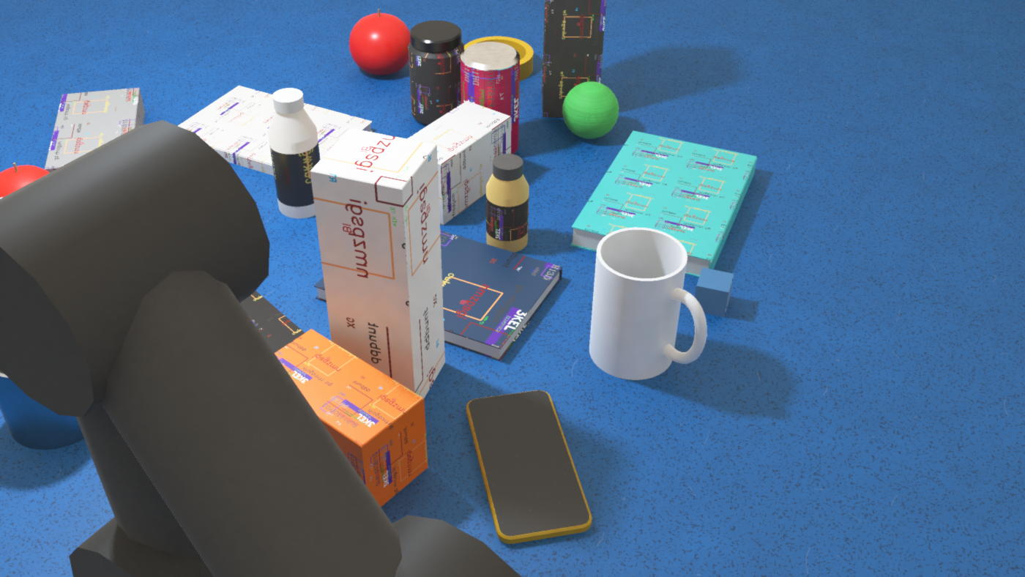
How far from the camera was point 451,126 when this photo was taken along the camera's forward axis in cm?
112.4

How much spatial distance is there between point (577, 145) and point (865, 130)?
0.357 metres

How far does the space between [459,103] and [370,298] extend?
0.495 m

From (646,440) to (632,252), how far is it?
169 millimetres

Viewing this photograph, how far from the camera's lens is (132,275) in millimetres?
461

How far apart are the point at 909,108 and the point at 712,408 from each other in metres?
0.634

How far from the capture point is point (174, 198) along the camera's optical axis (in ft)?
1.583

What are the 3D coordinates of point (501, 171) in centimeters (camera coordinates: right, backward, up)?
(-1.1, -102.1, 11.4)

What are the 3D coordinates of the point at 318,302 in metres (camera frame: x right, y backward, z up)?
(-0.186, -1.006, -0.014)

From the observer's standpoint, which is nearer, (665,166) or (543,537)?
(543,537)

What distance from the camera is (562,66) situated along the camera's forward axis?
1253mm

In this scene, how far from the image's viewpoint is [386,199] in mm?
762

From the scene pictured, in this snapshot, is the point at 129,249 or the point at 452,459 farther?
the point at 452,459

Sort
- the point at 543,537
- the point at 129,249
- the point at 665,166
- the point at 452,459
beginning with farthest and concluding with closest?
the point at 665,166
the point at 452,459
the point at 543,537
the point at 129,249

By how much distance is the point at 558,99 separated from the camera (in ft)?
4.197

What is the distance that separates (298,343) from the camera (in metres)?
0.841

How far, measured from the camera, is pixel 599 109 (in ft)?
3.971
